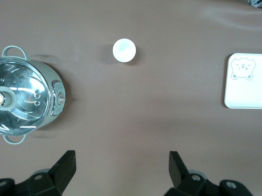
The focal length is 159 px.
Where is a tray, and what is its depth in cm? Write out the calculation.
Pixel: (244, 92)
Edge pixels: (242, 53), (242, 108)
Size in the image = 108 - 53 = 55 px
Actual size: about 22.3 cm
Depth = focal length * actual size / size in the image = 159 * 22.3 / 55 = 64.5 cm
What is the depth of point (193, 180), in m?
0.102
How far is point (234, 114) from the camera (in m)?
0.657
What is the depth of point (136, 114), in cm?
63.7
